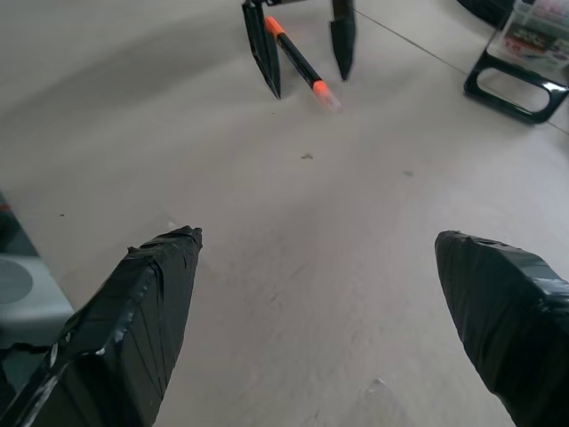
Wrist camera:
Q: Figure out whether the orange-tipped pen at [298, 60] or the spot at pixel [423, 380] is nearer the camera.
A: the spot at pixel [423, 380]
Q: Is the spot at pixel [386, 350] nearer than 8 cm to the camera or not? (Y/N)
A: N
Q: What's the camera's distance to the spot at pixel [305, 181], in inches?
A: 9.5 in
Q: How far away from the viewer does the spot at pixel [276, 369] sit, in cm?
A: 16.9 cm
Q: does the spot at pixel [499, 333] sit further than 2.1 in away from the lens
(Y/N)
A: Y
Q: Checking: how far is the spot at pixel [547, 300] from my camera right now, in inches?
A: 2.4 in
